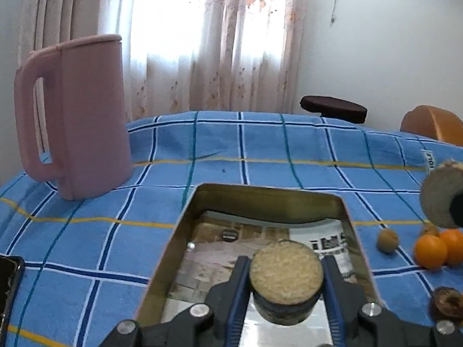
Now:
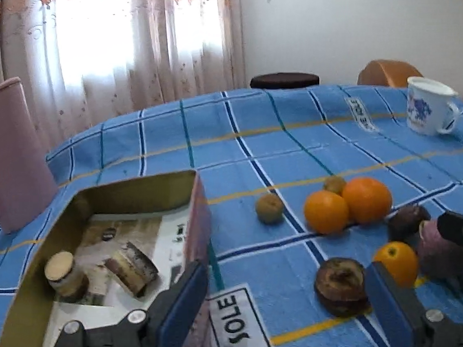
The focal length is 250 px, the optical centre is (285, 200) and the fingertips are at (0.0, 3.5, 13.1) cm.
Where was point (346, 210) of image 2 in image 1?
[446, 252]
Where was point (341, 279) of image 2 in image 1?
[453, 301]
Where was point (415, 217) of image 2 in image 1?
out of view
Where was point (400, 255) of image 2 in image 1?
out of view
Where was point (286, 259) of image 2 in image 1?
[405, 284]
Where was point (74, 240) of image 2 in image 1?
[186, 233]
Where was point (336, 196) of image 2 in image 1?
[438, 240]
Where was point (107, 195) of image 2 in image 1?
[234, 196]
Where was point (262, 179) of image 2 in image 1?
[370, 212]
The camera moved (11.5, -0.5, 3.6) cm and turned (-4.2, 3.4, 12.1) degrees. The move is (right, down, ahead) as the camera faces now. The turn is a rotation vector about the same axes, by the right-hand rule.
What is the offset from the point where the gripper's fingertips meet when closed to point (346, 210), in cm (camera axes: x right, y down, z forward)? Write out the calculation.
Same point in image 1: (446, 252)
Lens distortion: too large to triangulate
Depth by eye ≈ 20.1 cm
Right of the camera = (x − centre x) × depth / focal length = (346 − 285) × 20.1 / 250 = 4.9 cm
Down from the camera = (y − centre y) × depth / focal length = (210 − 200) × 20.1 / 250 = 0.8 cm
From the fingertips = (right, down, depth) − fingertips = (4.9, 0.8, 20.1) − (0.0, 3.5, 13.1) = (4.9, -2.7, 7.0) cm
Would the fingertips close on that exact spot? no
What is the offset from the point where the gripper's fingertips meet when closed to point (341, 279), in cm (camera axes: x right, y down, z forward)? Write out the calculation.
Same point in image 1: (453, 301)
Lens distortion: too large to triangulate
Depth by eye ≈ 14.6 cm
Right of the camera ≈ 3.4 cm
Down from the camera ≈ 4.9 cm
From the fingertips = (right, down, depth) − fingertips = (3.4, 4.9, 14.6) − (0.0, 3.5, 13.1) = (3.4, 1.4, 1.5) cm
Would the fingertips close on that exact spot? maybe
